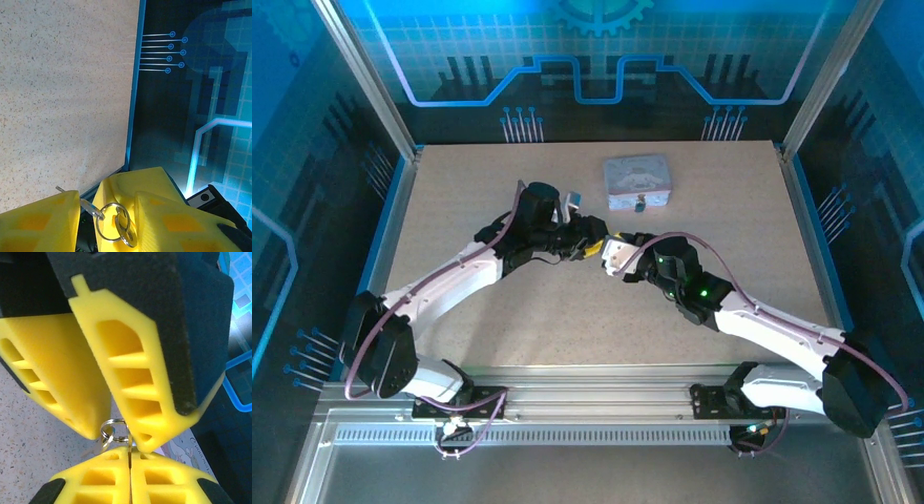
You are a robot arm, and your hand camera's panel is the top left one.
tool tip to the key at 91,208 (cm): 2.5
